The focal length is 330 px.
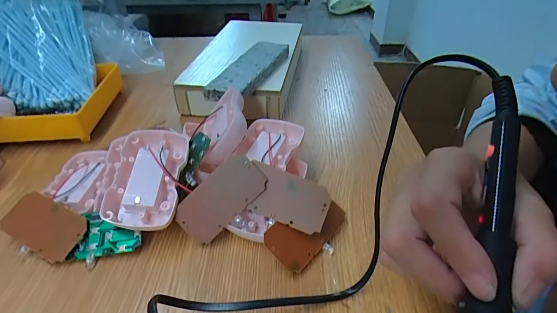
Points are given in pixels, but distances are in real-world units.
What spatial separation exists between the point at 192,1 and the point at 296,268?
0.898m

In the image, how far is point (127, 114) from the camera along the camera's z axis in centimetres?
46.3

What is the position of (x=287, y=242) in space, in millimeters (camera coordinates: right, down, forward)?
(7, 65, 246)

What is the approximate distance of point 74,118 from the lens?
353mm

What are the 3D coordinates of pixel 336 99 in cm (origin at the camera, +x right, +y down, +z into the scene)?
(7.9, -7.7, 44.3)

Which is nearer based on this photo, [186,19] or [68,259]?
[68,259]

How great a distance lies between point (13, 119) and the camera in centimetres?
34.8

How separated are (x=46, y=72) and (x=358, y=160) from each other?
1.269ft

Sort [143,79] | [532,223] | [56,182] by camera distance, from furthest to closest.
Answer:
[143,79]
[56,182]
[532,223]

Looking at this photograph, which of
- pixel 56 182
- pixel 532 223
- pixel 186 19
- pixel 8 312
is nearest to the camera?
pixel 532 223

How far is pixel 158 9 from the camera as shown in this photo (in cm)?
102.1

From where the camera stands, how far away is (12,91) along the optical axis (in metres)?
0.385

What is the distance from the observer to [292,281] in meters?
0.237

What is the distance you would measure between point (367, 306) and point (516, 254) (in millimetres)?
102

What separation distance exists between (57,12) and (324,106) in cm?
40.1

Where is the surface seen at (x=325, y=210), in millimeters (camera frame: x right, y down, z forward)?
(36, 41, 249)

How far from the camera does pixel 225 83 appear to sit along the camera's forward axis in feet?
1.186

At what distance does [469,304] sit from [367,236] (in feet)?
0.389

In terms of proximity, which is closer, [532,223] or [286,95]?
[532,223]

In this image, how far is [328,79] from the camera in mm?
489

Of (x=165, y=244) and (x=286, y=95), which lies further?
(x=286, y=95)

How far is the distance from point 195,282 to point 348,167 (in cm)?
18.1

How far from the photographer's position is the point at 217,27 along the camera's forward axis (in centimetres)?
102.8
